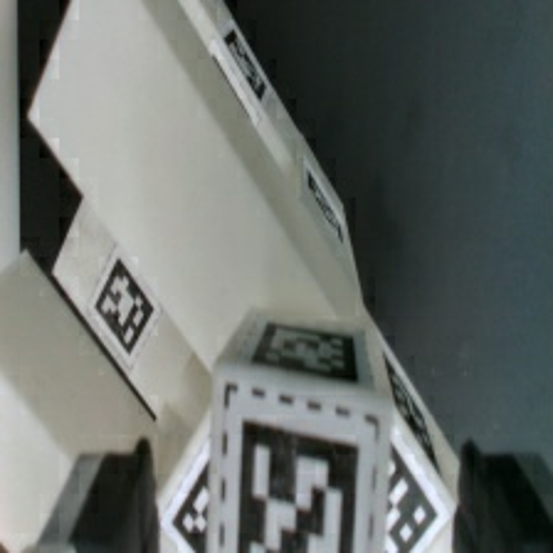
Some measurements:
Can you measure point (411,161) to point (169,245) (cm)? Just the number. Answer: 12.6
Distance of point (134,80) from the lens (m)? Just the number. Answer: 0.103
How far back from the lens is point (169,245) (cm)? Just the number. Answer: 11.0
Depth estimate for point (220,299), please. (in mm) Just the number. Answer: 112
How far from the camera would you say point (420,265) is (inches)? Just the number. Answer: 7.8
